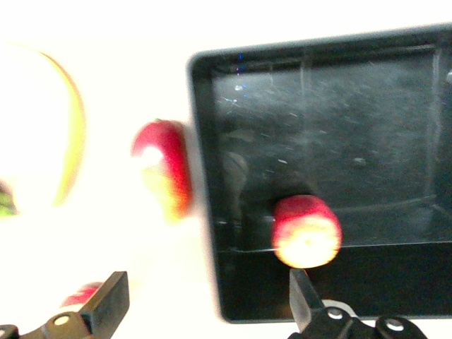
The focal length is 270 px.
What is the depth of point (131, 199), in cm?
33.2
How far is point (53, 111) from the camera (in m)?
0.30
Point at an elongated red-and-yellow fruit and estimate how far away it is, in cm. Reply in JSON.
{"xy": [164, 176], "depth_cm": 26.1}
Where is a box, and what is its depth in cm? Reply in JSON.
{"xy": [367, 127], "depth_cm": 28.7}
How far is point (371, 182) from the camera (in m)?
0.31
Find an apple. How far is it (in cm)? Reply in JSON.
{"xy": [306, 231], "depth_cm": 26.2}
